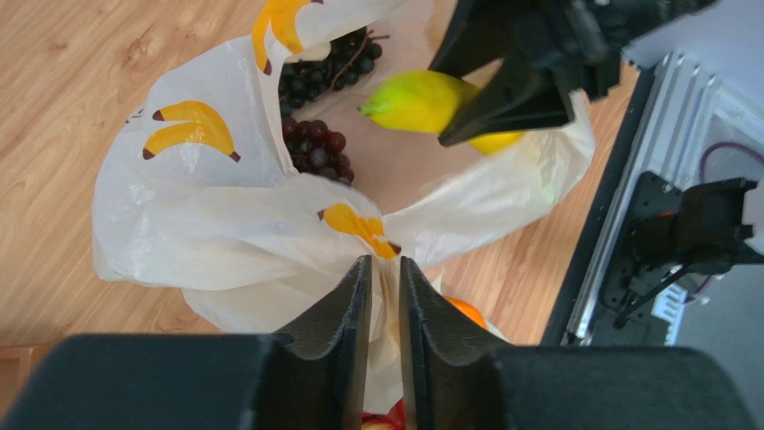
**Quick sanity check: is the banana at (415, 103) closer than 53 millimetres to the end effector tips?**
No

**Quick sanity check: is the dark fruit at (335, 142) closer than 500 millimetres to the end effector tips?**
Yes

